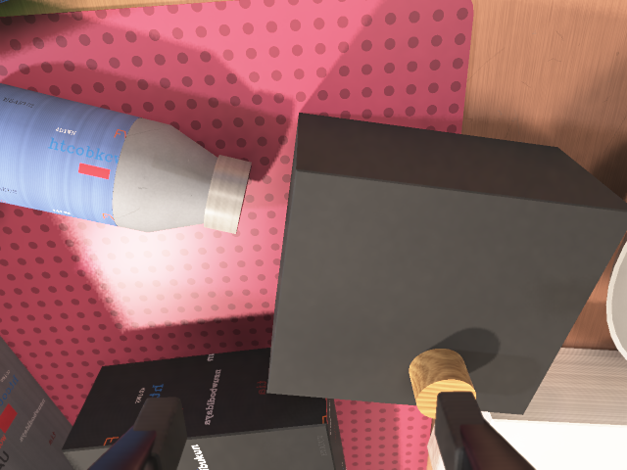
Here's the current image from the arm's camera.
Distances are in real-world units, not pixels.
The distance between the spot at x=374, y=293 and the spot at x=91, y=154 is 11.1cm.
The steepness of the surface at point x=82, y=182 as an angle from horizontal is 9°.
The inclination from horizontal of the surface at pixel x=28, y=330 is 0°.
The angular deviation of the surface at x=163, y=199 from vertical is 67°.
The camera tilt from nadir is 31°.
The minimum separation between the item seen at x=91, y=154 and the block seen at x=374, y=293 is 1.7cm.
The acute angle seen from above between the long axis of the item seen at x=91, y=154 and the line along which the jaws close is 17°.
